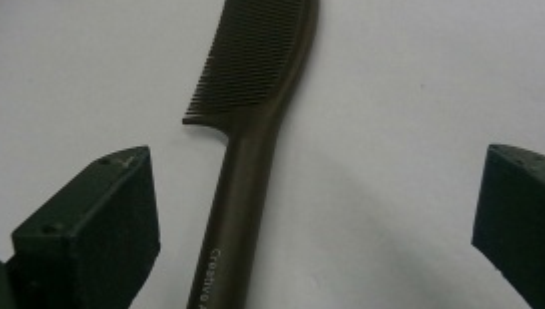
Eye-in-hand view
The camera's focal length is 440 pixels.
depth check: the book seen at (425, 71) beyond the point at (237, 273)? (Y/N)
I'd need a view that shows the book, and this one doesn't.
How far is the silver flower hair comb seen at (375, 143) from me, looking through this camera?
I'd need a view that shows the silver flower hair comb, and this one doesn't.
Depth comparison between the point at (397, 97) and the point at (81, 71): which is farther?
Between the point at (397, 97) and the point at (81, 71), the greater distance from the camera belongs to the point at (81, 71).
Can you see the comb? (Y/N)
Y.
Which is closer to the camera if you compare the point at (33, 191) and the point at (123, 201)?
The point at (33, 191) and the point at (123, 201) differ in depth, and the closer of them is the point at (123, 201).
